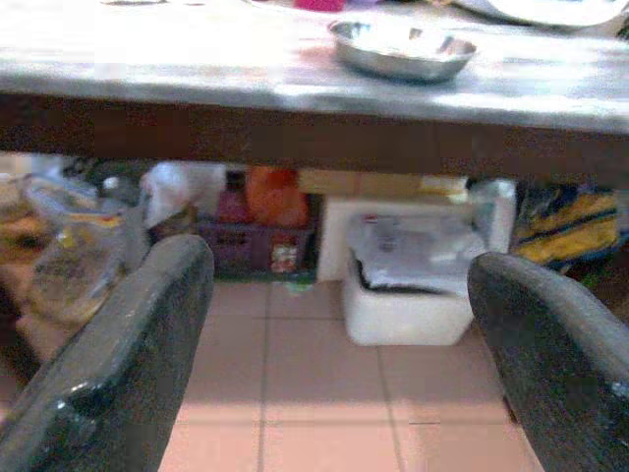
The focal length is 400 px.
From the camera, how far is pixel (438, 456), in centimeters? 81.4 centimeters
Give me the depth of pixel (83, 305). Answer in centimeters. 91.1 centimeters
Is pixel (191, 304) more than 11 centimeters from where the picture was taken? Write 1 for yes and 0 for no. 0
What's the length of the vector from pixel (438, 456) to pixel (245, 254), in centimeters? 65.4 centimeters
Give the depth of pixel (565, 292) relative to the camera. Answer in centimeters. 7.3 centimeters
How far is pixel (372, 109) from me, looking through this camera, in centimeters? 34.1 centimeters
